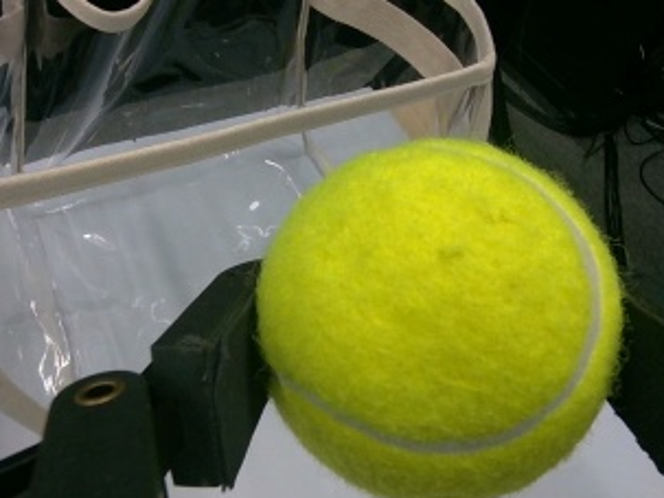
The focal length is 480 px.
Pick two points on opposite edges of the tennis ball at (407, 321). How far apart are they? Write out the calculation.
Actual span ≈ 5.9 cm
Endpoints: (259, 321), (621, 321)
Span in the image = 621 - 259 = 362 px
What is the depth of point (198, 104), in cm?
44.6
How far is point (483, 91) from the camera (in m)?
0.23
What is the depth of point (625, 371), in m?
0.09
